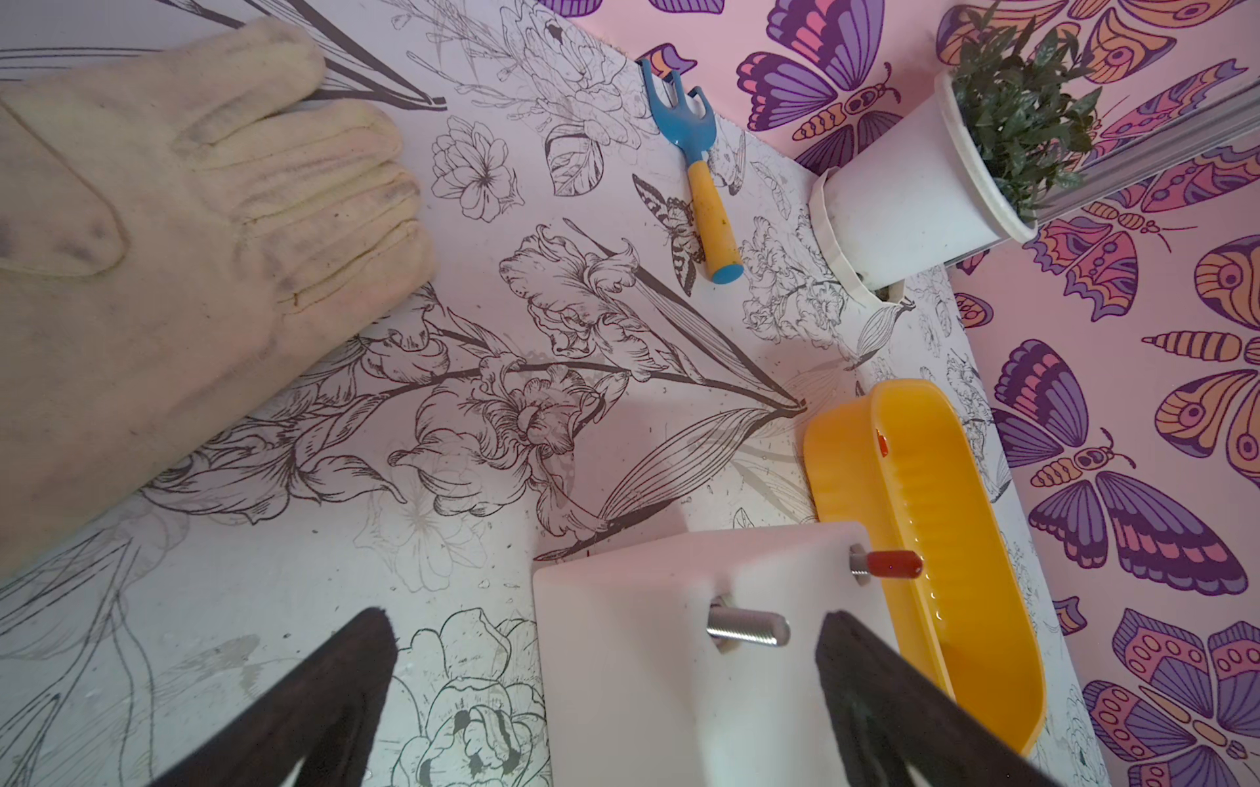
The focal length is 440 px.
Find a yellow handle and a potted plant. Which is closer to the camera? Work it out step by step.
Yellow handle: at (724, 266), depth: about 33.7 cm
Potted plant: at (938, 192), depth: about 39.3 cm
Comparison: 33.7 < 39.3
Answer: yellow handle
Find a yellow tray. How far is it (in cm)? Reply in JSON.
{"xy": [907, 487], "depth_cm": 41.7}
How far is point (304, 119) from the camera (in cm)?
20.6
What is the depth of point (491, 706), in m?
0.19
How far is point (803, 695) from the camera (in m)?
0.14
